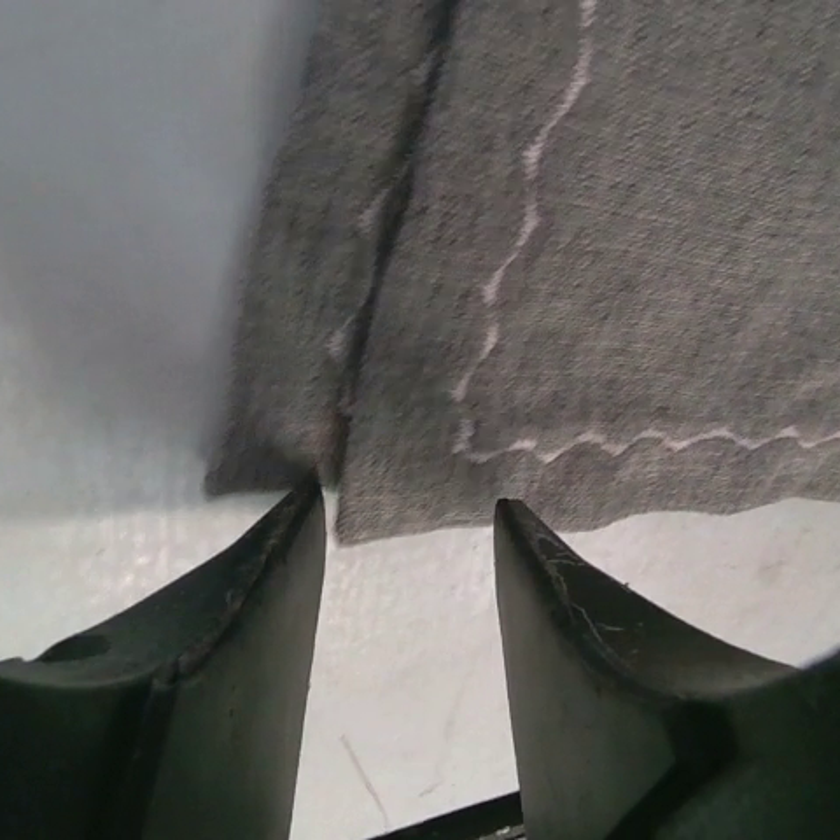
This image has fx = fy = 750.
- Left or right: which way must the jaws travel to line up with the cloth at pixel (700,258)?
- right
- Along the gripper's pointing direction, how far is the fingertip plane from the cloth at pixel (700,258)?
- 3.5 centimetres
